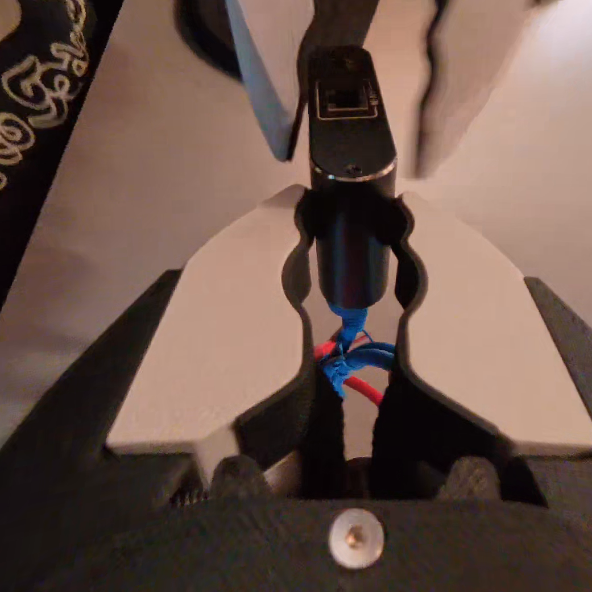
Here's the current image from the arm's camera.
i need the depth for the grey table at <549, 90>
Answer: approx. 39.4 cm
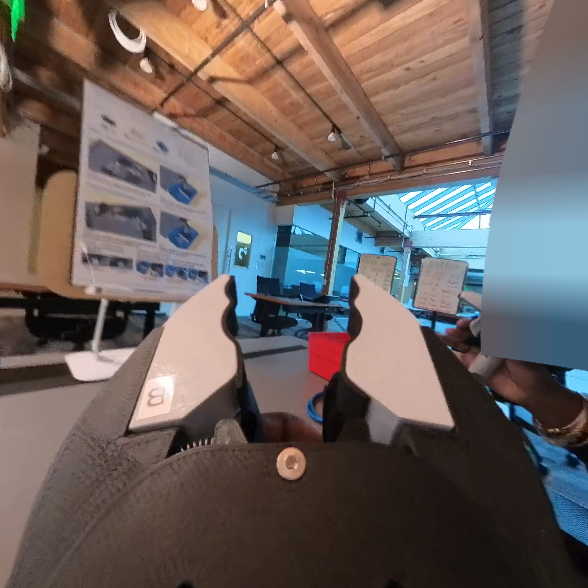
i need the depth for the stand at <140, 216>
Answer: approx. 54.0 cm
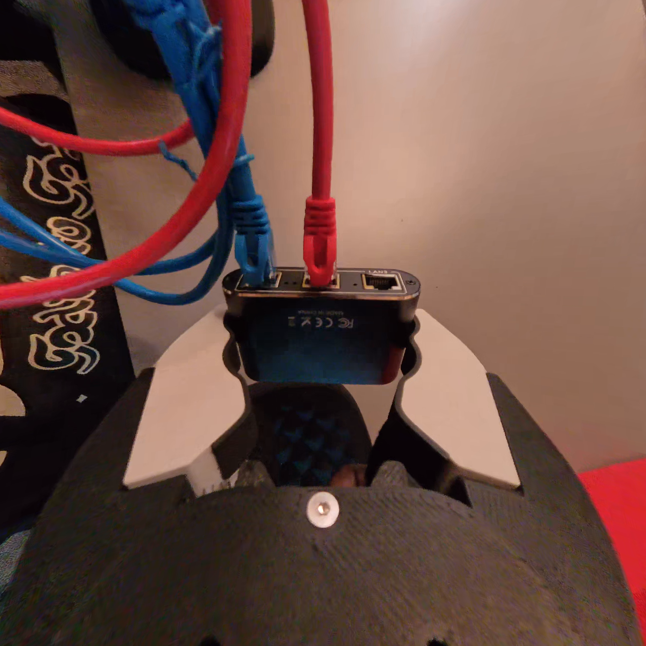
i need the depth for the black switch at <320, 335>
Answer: approx. 11.0 cm
